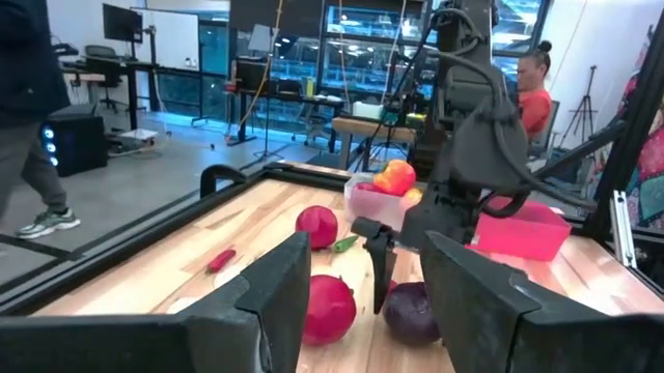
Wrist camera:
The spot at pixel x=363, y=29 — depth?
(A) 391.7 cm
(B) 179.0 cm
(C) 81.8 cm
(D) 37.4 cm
A
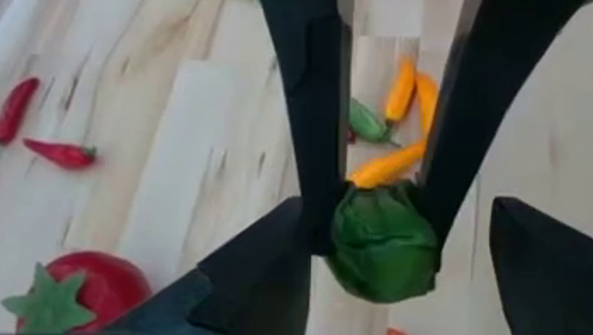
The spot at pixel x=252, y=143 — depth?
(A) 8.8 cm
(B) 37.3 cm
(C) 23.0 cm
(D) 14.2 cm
B
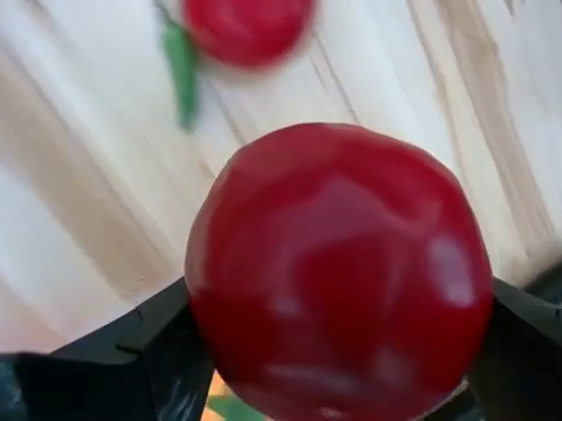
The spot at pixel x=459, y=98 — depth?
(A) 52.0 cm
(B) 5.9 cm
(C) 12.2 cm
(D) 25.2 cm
D
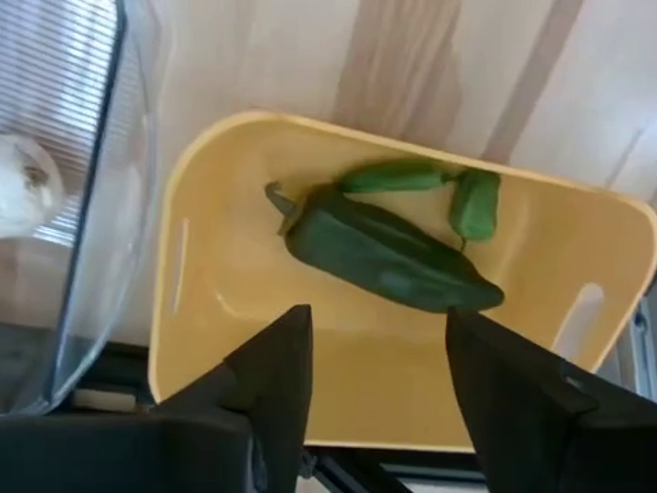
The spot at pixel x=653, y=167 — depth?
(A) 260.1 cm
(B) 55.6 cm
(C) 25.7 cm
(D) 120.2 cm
C
